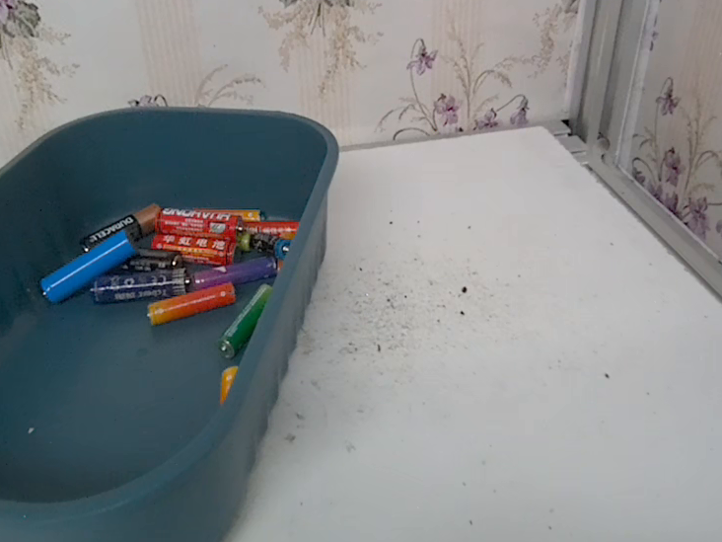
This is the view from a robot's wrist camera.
Checking point (83, 304) against point (398, 453), the one with less depth is point (398, 453).
Along the camera's viewing axis, the batteries at pixel (191, 265) is 36 centimeters out.
Of the storage box at pixel (15, 530) and point (108, 295), the one farther from the camera is point (108, 295).
